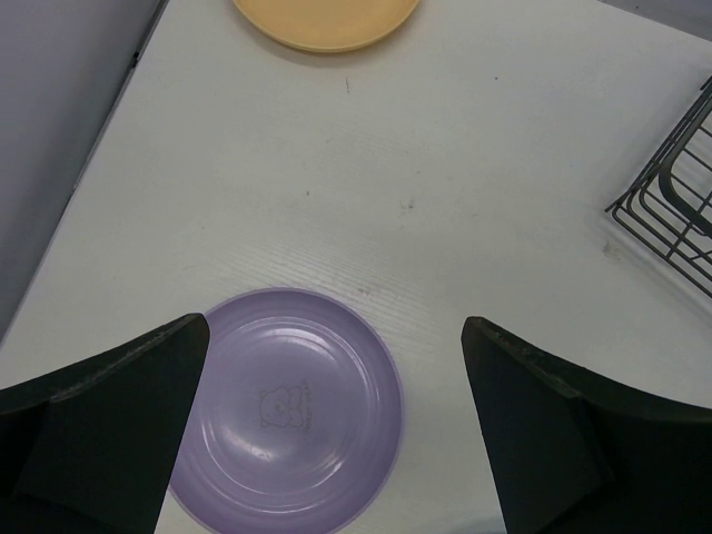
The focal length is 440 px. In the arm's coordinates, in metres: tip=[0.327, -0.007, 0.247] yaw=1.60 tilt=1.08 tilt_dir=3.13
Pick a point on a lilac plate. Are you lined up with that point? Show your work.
Lilac plate: pixel (284, 412)
Where the gripper would land if lowered straight down: (322, 346)
Error right in the image ≈ -0.031 m
Error up in the image ≈ -0.054 m
Image right, in the arm's axes = (cos(yaw), sin(yaw)) = (cos(1.60), sin(1.60)) = (-0.029, 1.000)
Image up, in the arm's axes = (-sin(yaw), cos(yaw)) = (-1.000, -0.029)
Move = error right × image right + error up × image up = -0.031 × (-0.029, 1.000) + (-0.054) × (-1.000, -0.029) = (0.055, -0.029) m
New position = tip + move = (0.327, -0.007) + (0.055, -0.029) = (0.382, -0.036) m
Length of the move = √(0.055² + (-0.029)²) = 0.062 m
Lined up (within 0.02 m)? 0.062 ≥ 0.02, so no
